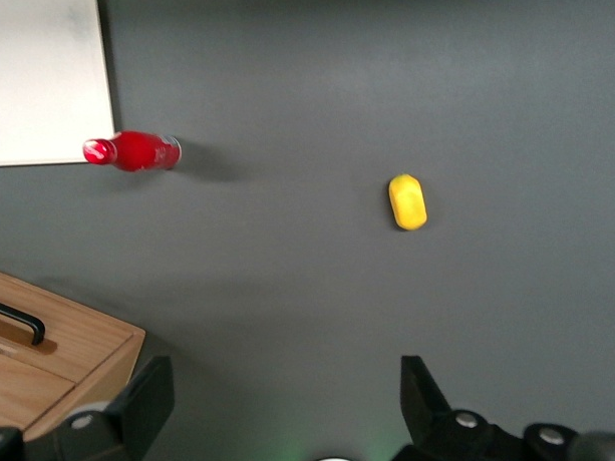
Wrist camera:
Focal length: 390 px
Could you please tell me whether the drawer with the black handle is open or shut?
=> Shut
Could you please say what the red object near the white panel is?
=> It is a red bottle.
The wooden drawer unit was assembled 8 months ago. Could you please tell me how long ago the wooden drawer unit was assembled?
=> 8 months ago
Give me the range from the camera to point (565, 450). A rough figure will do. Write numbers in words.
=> Eight centimetres
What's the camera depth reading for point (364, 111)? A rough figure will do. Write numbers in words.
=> Fifty-eight centimetres
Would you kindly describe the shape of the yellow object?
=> Oblong with rounded ends
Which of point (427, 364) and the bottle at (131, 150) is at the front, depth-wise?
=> The bottle at (131, 150)
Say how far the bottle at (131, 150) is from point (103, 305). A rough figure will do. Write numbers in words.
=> Thirty-two centimetres
